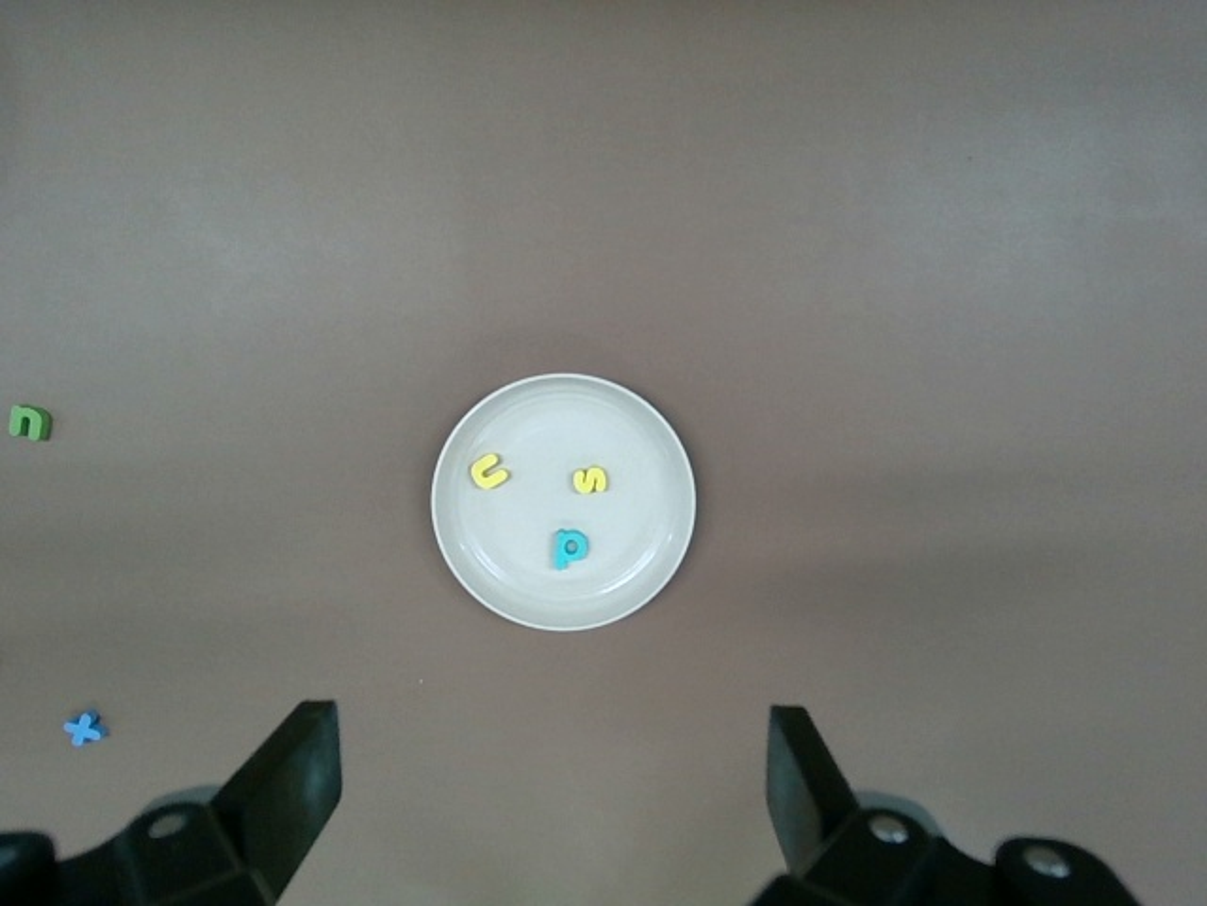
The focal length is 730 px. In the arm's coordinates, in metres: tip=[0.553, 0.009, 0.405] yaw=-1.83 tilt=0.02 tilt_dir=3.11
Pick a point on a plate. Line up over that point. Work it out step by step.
Plate: at (562, 486)
Spot straight below the gripper: (586, 462)
Offset right in the picture ≈ -0.018 m
Offset up in the picture ≈ -0.019 m
Picture right, in the arm's axes = (cos(yaw), sin(yaw)) = (cos(-1.83), sin(-1.83)) = (-0.256, -0.967)
Picture up, in the arm's axes = (-sin(yaw), cos(yaw)) = (0.967, -0.256)
Move = offset right * picture right + offset up * picture up = -0.018 * (-0.256, -0.967) + (-0.019) * (0.967, -0.256) = (-0.014, 0.022) m
New position = tip + move = (0.553, 0.009) + (-0.014, 0.022) = (0.539, 0.031) m
Distance to move = sqrt((-0.014)^2 + 0.022^2) = 0.026 m
Lined up to begin with (within 0.02 m)? 0.026 >= 0.02, so no
